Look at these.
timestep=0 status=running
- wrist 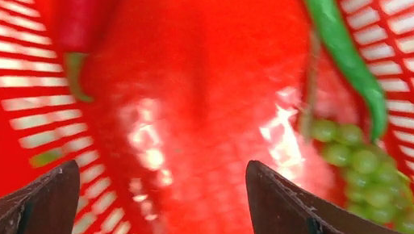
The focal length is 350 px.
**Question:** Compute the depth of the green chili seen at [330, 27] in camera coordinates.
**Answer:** Around 30.9 cm.

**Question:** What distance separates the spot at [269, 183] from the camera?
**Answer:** Around 11.8 cm.

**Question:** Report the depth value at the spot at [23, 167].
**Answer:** Around 22.2 cm.

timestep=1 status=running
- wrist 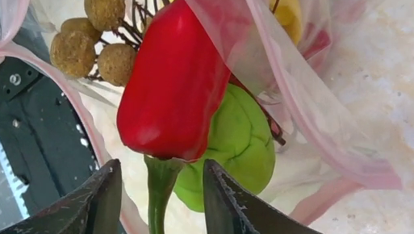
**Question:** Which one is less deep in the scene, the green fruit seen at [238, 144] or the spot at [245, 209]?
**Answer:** The spot at [245, 209].

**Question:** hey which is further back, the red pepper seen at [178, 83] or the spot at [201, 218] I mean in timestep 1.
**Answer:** The spot at [201, 218].

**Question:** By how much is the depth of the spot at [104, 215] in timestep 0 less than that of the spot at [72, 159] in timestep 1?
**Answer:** 8.8 cm.

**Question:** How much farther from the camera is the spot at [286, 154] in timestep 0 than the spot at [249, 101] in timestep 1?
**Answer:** 15.2 cm.

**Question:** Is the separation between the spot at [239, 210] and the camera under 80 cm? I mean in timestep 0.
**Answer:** Yes.

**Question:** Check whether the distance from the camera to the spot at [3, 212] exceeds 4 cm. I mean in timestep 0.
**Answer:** Yes.

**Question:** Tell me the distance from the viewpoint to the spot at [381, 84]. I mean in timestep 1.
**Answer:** Around 29.7 cm.

